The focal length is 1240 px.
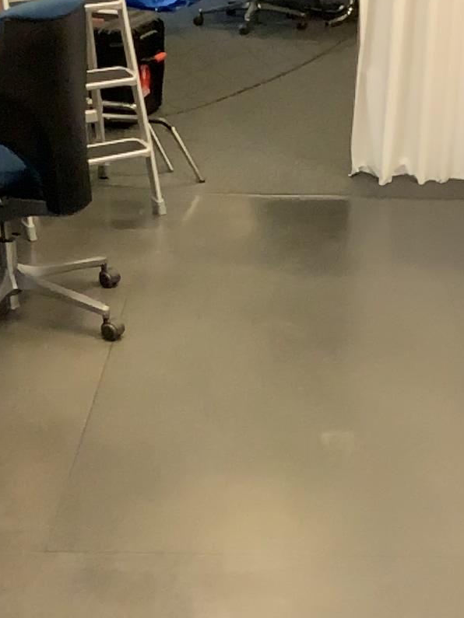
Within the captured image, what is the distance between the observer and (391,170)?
4.72 metres

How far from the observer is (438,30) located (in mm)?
4508

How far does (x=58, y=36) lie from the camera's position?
319 centimetres

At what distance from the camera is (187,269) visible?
393 centimetres

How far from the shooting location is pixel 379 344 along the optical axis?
11.3 feet

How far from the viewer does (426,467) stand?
283 centimetres

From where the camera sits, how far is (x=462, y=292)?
12.3 feet

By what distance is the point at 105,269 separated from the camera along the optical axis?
3909 millimetres

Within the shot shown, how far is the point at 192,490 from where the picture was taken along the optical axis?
2.75 metres

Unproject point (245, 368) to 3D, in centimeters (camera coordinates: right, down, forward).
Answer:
(4, 16, 330)
